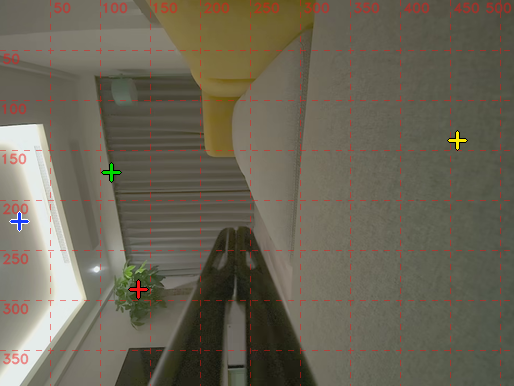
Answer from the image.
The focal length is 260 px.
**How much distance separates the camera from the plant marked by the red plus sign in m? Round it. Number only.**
3.2

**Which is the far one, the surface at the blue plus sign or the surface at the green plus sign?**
surface at the green plus sign

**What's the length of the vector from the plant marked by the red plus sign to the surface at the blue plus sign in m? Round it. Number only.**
1.5

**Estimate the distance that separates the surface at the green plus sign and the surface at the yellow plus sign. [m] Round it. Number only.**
4.2

